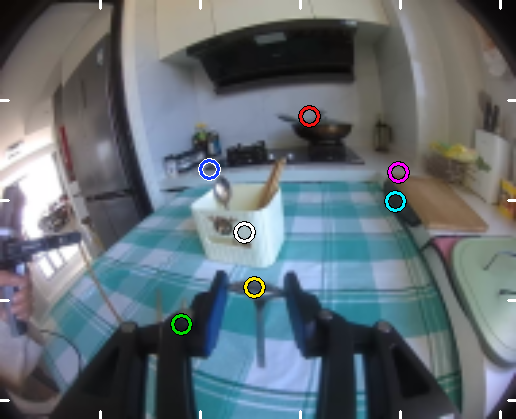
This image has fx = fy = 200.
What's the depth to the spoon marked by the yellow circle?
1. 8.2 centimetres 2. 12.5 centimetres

2

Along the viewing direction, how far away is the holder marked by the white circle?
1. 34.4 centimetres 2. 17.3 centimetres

1

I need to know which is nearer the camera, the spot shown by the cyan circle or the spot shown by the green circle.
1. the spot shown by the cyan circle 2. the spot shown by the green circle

2

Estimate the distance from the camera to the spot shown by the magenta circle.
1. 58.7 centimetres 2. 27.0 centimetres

1

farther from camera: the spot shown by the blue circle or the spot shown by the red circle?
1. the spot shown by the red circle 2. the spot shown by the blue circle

1

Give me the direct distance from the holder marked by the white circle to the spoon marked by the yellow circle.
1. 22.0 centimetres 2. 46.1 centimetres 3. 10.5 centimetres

1

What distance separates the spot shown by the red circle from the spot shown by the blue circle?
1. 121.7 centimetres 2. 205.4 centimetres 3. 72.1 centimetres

3

